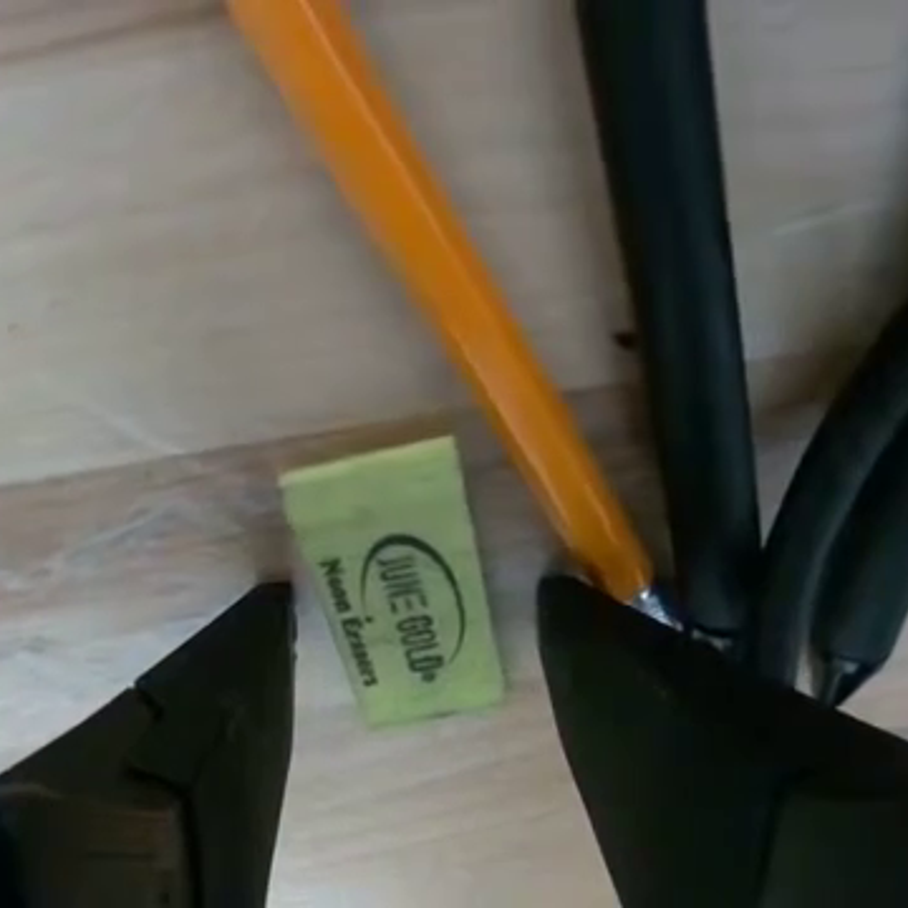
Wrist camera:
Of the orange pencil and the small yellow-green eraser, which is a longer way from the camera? Farther: the small yellow-green eraser
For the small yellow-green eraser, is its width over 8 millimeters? Yes
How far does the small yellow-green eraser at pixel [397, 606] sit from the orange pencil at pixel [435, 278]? That's roughly 40 millimeters.
